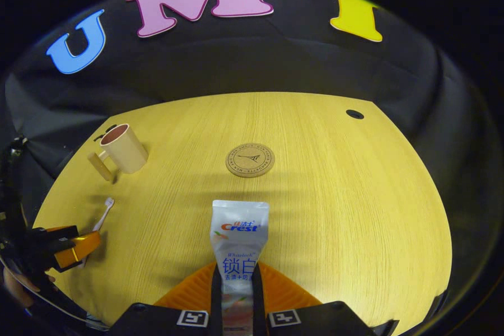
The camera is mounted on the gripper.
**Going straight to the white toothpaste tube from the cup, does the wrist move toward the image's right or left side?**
right

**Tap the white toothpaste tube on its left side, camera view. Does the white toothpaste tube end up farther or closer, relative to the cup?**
farther

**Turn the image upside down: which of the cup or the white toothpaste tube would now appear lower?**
the cup

